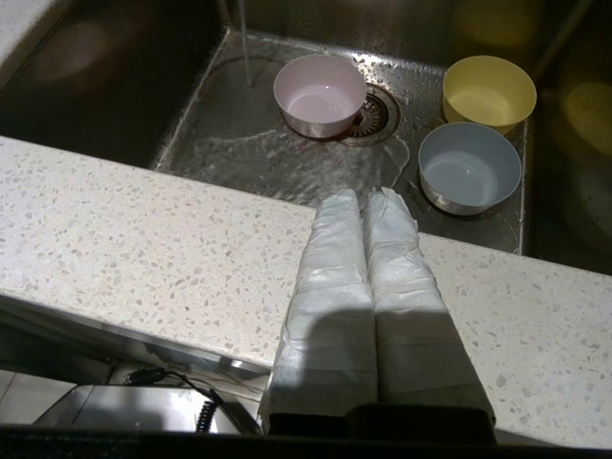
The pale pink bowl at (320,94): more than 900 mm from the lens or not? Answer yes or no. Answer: no
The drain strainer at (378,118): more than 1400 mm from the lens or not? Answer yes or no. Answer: no
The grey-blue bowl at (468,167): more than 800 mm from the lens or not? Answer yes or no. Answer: no
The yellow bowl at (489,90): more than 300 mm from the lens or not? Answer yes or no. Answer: yes
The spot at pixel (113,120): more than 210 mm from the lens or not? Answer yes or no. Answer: yes
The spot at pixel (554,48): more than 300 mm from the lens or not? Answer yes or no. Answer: yes
